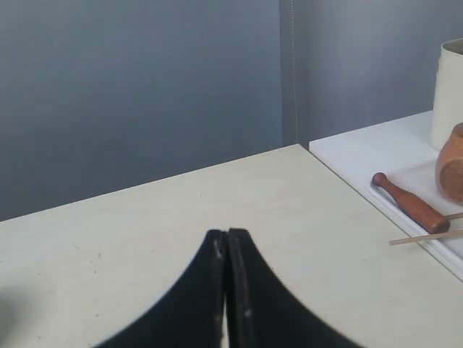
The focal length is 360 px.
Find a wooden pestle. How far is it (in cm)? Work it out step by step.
Location: (409, 201)
Endpoints: (373, 176), (445, 231)
Apparent size = √((445 - 373)² + (231 - 176)²) = 91 px
True size ≈ 14.2 cm
Depth = focal length × true size / apparent size = 360 × 14.2 / 91 = 56.2 cm
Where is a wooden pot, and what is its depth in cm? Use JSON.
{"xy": [452, 166], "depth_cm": 53.6}
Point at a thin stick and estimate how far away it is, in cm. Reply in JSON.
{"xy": [428, 236], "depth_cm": 48.8}
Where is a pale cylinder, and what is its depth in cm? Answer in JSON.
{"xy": [448, 91], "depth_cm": 63.1}
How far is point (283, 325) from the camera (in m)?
0.066
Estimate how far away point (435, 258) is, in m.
0.486
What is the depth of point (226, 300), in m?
0.097
